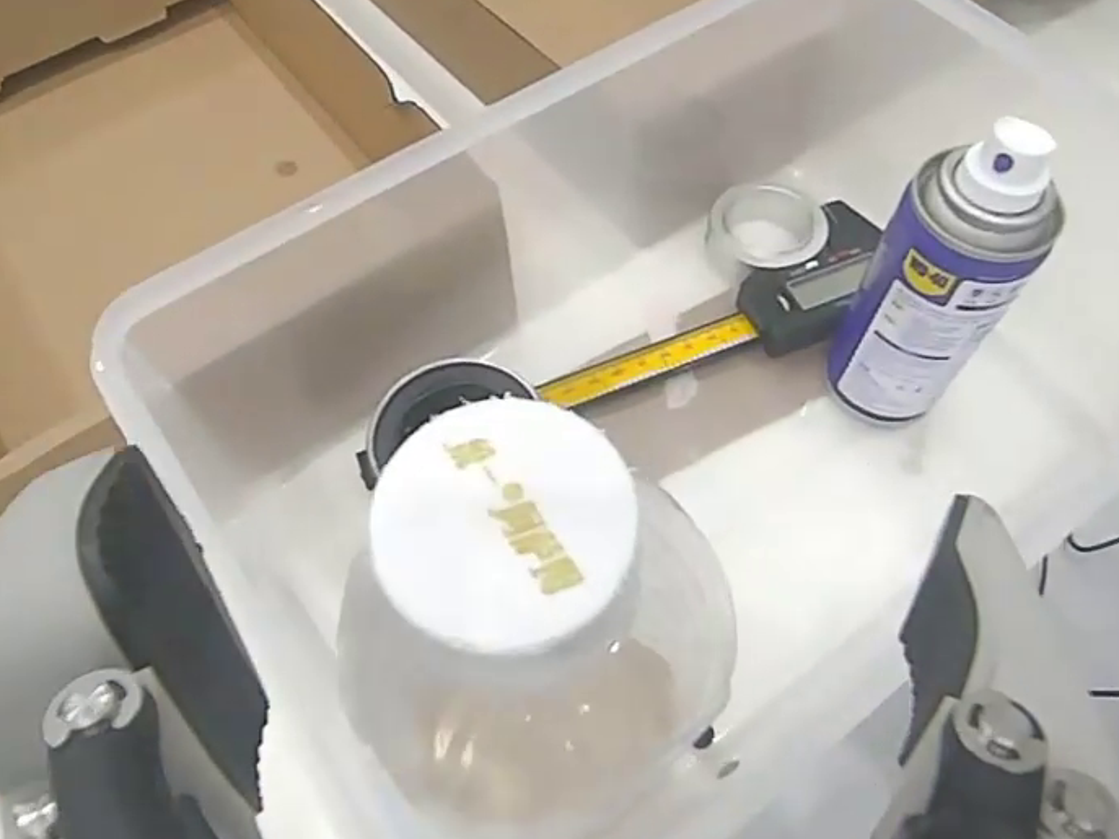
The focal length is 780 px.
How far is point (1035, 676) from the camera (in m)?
0.092
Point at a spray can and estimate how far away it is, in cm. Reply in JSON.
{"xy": [979, 219], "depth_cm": 20.5}
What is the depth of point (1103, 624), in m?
0.962
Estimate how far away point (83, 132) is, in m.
0.390
